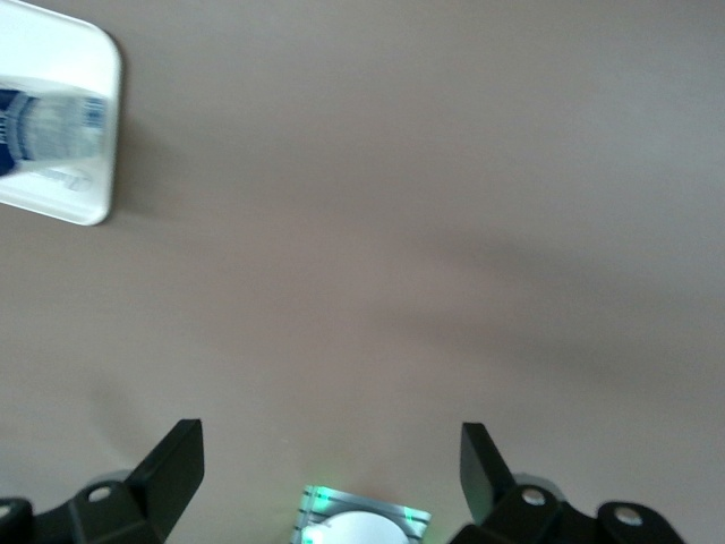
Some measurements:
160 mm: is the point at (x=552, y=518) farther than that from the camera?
No.

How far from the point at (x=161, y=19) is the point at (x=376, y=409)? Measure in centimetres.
52.9 cm.

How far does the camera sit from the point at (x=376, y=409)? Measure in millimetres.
606 mm.

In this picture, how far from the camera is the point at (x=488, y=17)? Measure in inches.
17.1 in.

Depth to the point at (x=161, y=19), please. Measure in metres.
0.450 m.

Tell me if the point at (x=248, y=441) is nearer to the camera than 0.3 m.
No.

